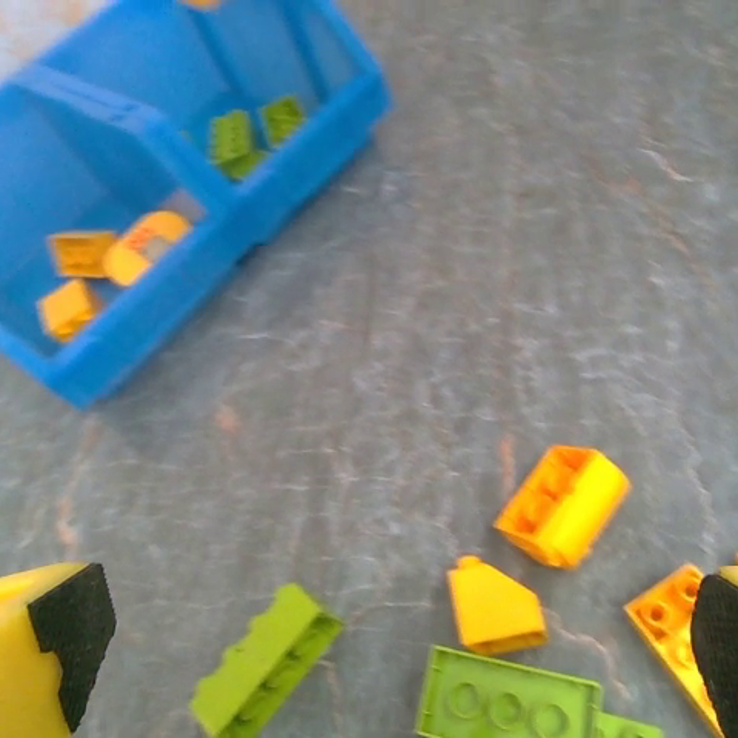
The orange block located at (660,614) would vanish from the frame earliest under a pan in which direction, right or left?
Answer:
Left.
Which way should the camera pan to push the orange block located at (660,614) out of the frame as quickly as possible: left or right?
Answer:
Left.
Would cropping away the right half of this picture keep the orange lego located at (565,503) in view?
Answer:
No.
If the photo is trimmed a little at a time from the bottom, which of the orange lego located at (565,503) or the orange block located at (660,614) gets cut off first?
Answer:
The orange block.
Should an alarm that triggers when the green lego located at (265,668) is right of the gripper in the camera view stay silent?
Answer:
Yes.
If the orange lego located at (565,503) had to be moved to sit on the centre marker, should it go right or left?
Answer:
Left.
